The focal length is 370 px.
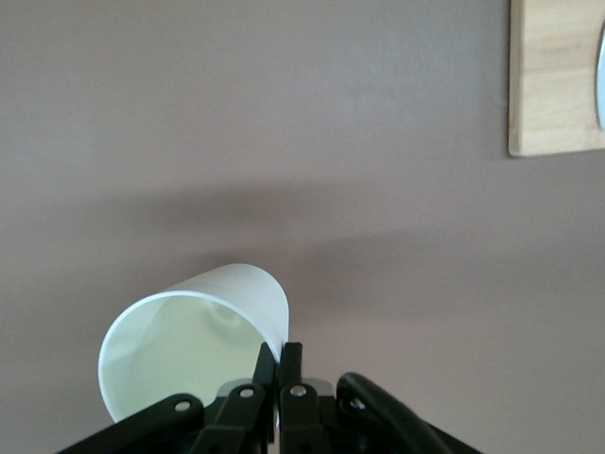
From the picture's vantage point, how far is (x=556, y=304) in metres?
0.288

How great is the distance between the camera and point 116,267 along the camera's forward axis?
286 mm

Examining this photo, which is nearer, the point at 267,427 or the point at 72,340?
the point at 267,427

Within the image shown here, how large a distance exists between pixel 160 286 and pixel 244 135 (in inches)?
5.34

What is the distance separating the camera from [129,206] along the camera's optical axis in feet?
0.903

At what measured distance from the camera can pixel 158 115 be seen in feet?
0.851

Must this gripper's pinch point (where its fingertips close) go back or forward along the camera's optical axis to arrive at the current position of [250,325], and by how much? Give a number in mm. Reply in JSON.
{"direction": "forward", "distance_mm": 78}

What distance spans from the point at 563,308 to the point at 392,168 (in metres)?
0.180

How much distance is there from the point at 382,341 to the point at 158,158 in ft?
0.738

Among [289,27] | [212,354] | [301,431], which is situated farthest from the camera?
[289,27]

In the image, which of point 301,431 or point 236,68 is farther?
point 236,68

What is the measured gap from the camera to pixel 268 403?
0.125 m

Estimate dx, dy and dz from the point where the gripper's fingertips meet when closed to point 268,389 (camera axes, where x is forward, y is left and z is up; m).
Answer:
(-0.037, 0.002, 0.004)

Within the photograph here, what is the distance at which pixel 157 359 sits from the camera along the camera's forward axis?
0.175 meters

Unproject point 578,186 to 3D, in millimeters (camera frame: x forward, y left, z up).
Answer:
(266, -201, 31)

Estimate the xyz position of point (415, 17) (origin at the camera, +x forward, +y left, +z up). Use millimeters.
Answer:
(242, -74, 141)

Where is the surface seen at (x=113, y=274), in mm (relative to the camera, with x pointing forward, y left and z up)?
(288, 151, -37)

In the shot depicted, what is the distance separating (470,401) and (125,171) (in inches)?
13.21

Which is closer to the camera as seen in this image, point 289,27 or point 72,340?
point 289,27

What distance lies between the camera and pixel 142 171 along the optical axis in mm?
269

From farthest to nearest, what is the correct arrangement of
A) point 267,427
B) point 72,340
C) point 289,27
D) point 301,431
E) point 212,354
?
point 72,340 > point 289,27 > point 212,354 > point 267,427 > point 301,431

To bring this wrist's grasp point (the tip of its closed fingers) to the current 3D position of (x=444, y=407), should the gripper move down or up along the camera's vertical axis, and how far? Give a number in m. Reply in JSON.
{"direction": "down", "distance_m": 0.093}

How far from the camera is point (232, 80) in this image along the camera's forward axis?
253mm

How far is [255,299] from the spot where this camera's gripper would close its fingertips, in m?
0.030

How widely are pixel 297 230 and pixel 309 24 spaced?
143 mm

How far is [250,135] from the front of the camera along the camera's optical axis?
0.859ft
